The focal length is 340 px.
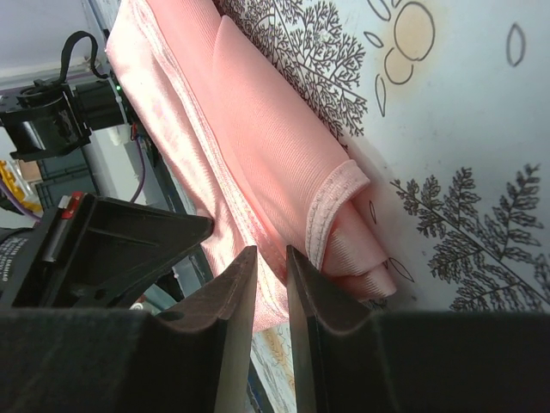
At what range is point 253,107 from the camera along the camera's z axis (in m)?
0.12

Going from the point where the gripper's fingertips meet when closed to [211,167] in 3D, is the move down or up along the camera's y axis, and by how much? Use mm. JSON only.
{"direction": "up", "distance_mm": 42}

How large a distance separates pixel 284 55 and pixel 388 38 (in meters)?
0.04

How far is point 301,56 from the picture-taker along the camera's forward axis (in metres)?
0.10

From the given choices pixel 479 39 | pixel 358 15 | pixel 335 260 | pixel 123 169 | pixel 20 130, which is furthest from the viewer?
pixel 123 169

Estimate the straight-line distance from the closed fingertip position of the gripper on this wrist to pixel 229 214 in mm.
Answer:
57

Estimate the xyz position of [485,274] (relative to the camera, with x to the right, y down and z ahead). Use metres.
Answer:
(0.045, 0.014, 0.072)

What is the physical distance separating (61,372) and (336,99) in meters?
0.09

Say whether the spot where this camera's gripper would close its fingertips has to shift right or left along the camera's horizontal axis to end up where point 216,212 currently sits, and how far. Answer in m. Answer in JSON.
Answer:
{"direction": "left", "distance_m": 0.034}

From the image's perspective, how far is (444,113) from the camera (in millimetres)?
68

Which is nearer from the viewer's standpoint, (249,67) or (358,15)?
(358,15)

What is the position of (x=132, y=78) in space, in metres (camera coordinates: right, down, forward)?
(-0.095, -0.088, 0.224)

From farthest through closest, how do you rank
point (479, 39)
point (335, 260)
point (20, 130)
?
point (20, 130) → point (335, 260) → point (479, 39)

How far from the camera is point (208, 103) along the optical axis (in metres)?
0.16

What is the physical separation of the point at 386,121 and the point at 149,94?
17.8 cm

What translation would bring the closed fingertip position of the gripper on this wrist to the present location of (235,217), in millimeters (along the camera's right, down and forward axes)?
(-20, -15, 30)

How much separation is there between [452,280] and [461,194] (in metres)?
0.02

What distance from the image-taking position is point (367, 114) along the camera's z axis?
0.09 m

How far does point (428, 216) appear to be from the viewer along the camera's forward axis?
0.266 feet

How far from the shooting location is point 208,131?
17.4cm

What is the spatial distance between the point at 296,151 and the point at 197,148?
10.5cm

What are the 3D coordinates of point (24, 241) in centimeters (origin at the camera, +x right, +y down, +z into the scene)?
(-16.7, 2.1, 22.3)

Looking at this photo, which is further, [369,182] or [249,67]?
[249,67]

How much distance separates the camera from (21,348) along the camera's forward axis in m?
0.03

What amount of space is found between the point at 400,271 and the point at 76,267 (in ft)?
0.62

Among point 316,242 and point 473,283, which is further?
point 316,242

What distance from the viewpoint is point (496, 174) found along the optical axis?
6.3cm
